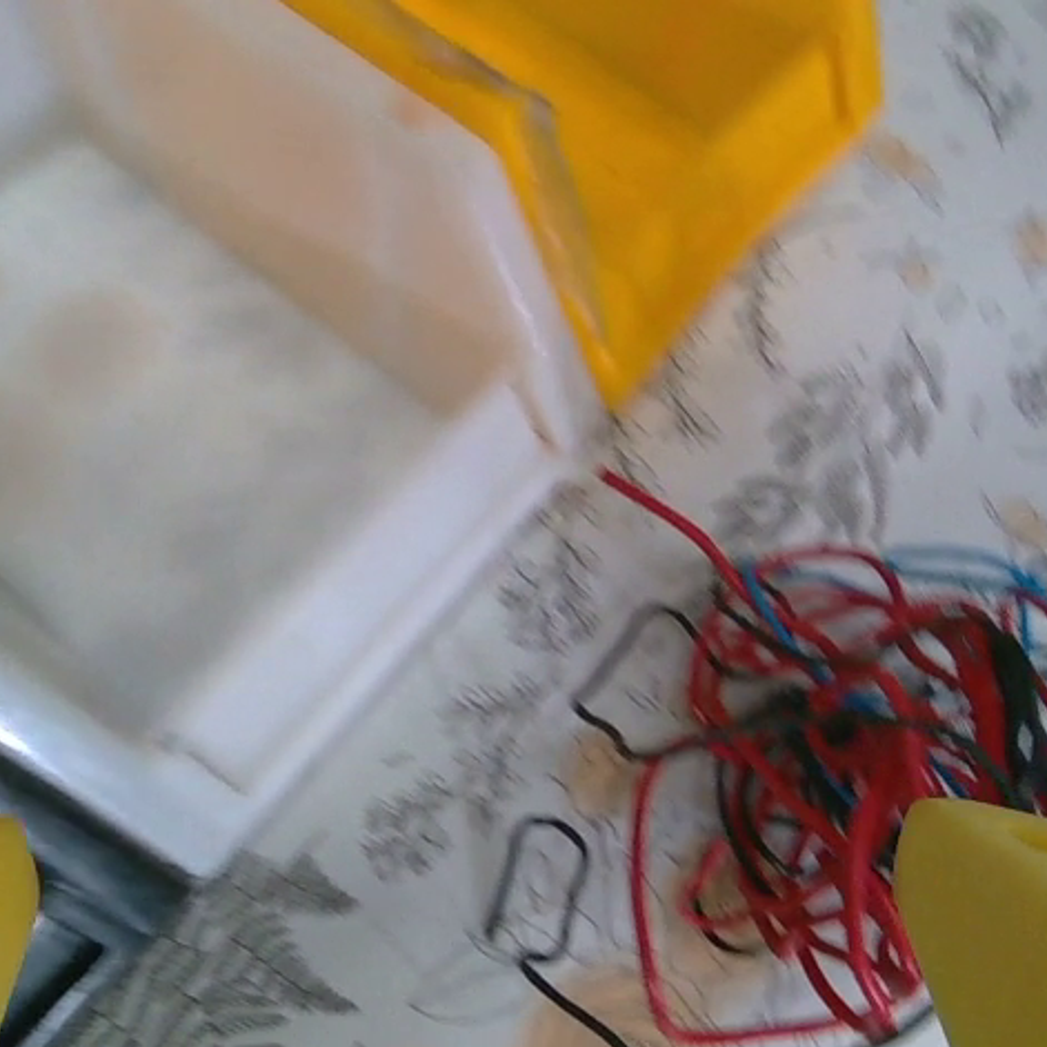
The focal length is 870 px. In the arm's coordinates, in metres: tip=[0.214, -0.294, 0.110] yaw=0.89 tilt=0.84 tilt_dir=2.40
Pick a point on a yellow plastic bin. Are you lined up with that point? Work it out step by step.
Yellow plastic bin: pixel (654, 127)
Spot straight below the gripper: (431, 868)
Gap right in the picture ≈ 0.065 m
Gap up in the picture ≈ 0.197 m
Picture right, in the arm's axes = (cos(yaw), sin(yaw)) = (cos(0.89), sin(0.89)) = (0.629, 0.777)
Picture up, in the arm's axes = (-sin(yaw), cos(yaw)) = (-0.777, 0.629)
Move = gap right × picture right + gap up × picture up = 0.065 × (0.629, 0.777) + 0.197 × (-0.777, 0.629) = (-0.112, 0.174) m
Goal = tip + move = (0.214, -0.294) + (-0.112, 0.174) = (0.102, -0.120) m
Length of the move = √((-0.112)² + 0.174²) = 0.207 m
Lined up (within 0.02 m)? 0.207 ≥ 0.02, so no
